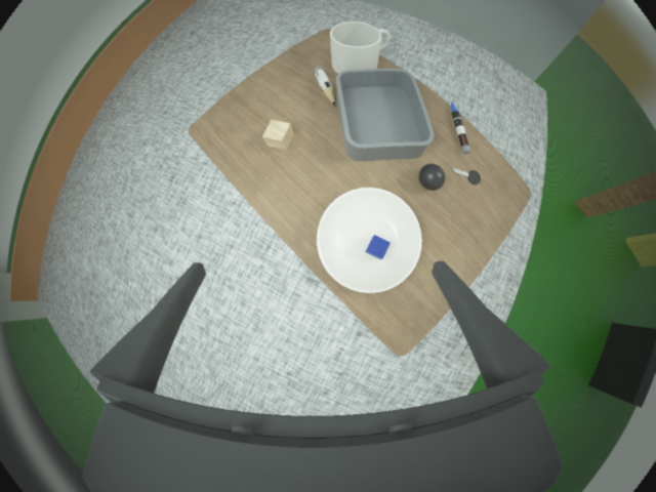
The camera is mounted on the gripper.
Question: Estimate how far from the lens the ball @ (432, 176) is. Round it.
Answer: 30 centimeters

Question: So how far away from us is the spot at (134, 75) in this picture? Round it.
Answer: 41 centimeters

Question: From the camera, how far is the key @ (470, 176)? Round it.
Answer: 33 centimeters

Question: what depth is the marker @ (324, 83) at
Round it.
Answer: 35 centimeters

Question: Measure the straight-line distance from the ball @ (432, 176) to the tray @ (382, 115). Round it.
Answer: 14 centimeters

Question: i need the depth for the bowl @ (355, 234)
Round it.
Answer: 33 centimeters

Question: Determine whether the block @ (377, 247) is positioned at a distance of less than 20 centimeters from the camera. Return a boolean.
Answer: false

Question: Report the depth value at the tray @ (382, 115). Round it.
Answer: 35 centimeters

